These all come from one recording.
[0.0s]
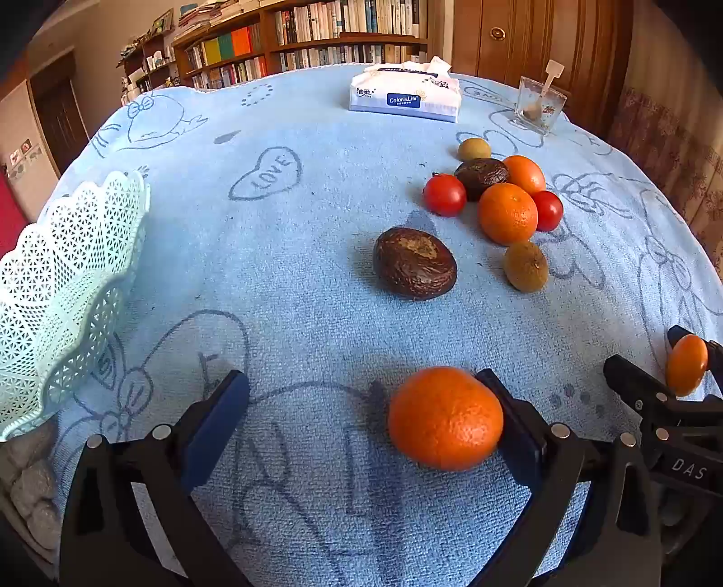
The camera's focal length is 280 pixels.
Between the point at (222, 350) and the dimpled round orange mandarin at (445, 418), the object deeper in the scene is the point at (222, 350).
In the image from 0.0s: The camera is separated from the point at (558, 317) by twelve centimetres.
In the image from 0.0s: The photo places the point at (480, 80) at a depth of thirty-eight centimetres.
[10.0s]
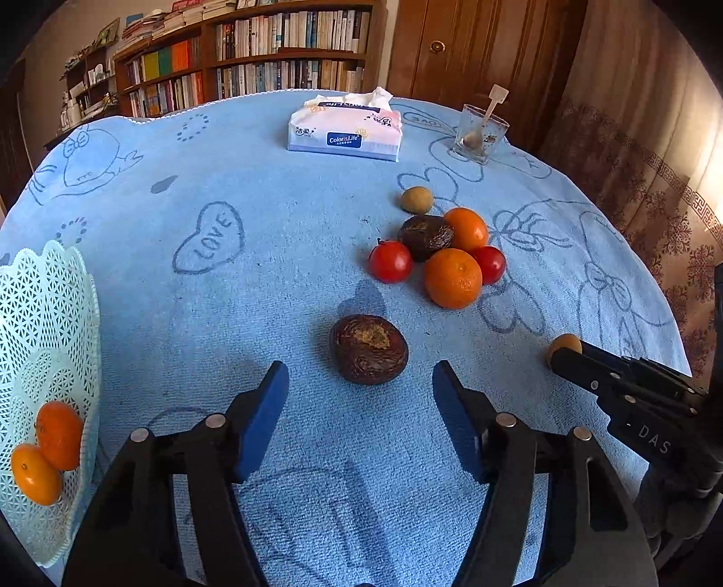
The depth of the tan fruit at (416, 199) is twenty-two centimetres.
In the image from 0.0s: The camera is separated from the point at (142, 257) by fifteen centimetres.
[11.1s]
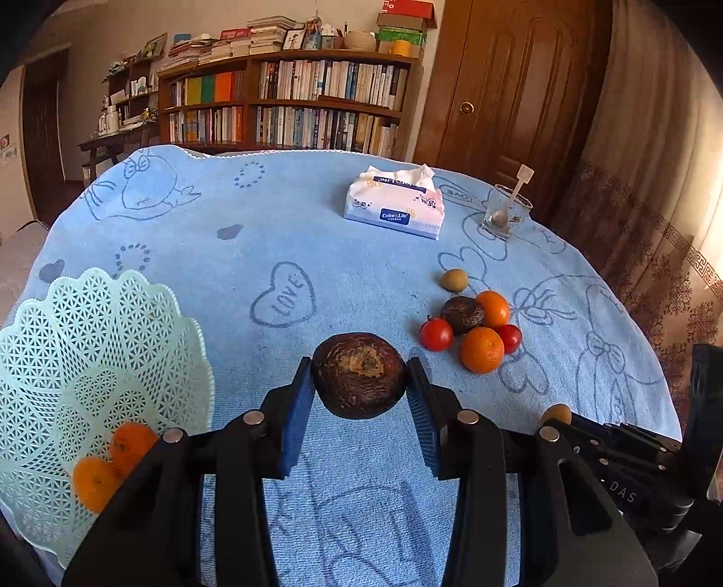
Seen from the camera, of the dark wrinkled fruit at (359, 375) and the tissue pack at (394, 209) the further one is the tissue pack.
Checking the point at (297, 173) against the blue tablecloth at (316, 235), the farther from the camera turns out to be the point at (297, 173).
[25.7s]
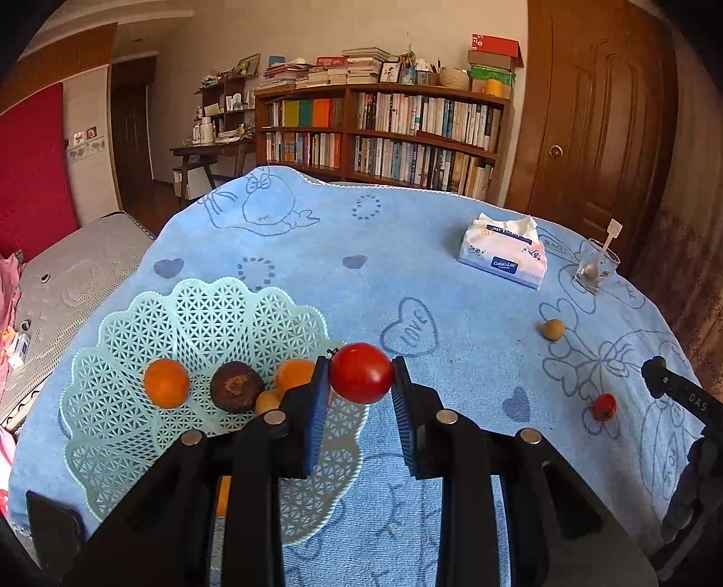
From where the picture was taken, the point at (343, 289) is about thirty-one centimetres away.
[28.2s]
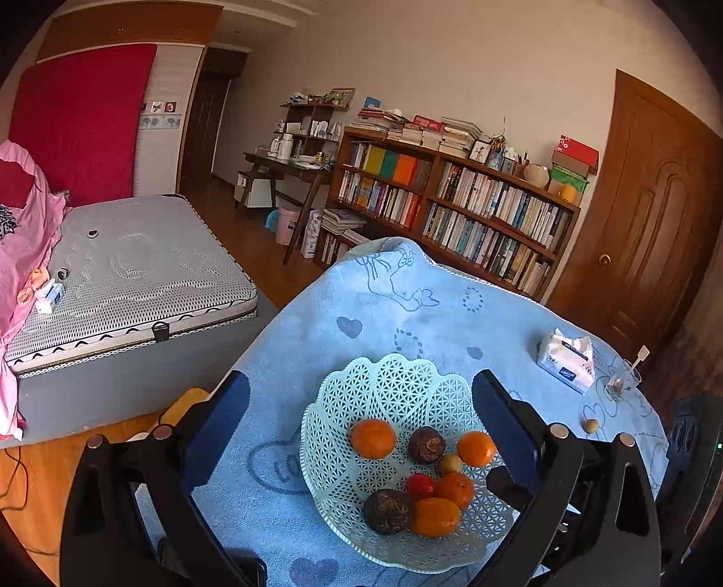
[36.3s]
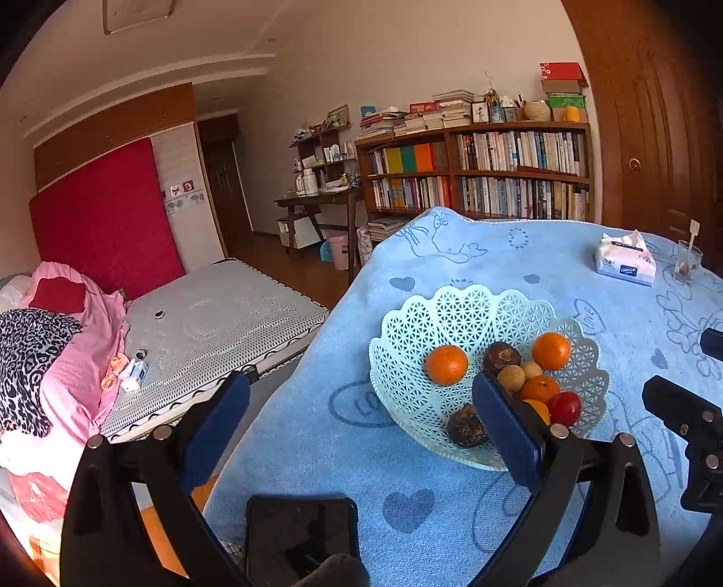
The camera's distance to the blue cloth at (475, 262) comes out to forty-six centimetres.
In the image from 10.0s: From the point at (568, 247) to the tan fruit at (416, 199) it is twenty centimetres.
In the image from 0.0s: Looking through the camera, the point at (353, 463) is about nine centimetres away.
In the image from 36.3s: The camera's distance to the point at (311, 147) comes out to two hundred sixty-three centimetres.
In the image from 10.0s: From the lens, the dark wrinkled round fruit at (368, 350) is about thirteen centimetres away.
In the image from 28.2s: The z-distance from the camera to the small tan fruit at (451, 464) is twenty-two centimetres.
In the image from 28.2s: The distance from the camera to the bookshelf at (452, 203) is one hundred forty-one centimetres.
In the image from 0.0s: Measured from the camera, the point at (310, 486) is eight centimetres away.
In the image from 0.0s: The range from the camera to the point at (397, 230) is thirteen centimetres.
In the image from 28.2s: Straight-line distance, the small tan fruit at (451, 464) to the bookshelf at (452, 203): one hundred forty-three centimetres.
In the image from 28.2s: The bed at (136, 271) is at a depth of eighty-eight centimetres.
